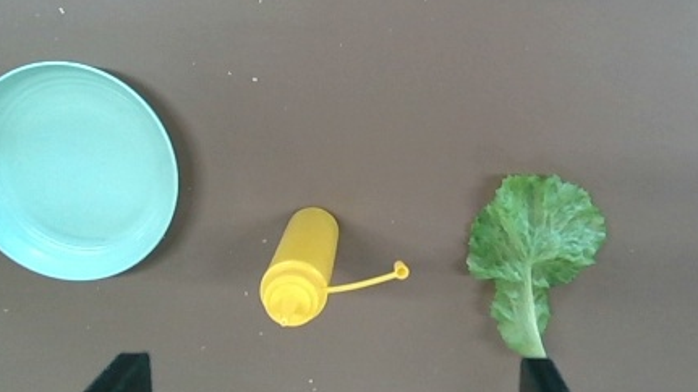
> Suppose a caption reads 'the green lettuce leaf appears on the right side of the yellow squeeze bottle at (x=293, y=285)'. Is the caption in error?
no
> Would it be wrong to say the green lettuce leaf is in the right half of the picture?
no
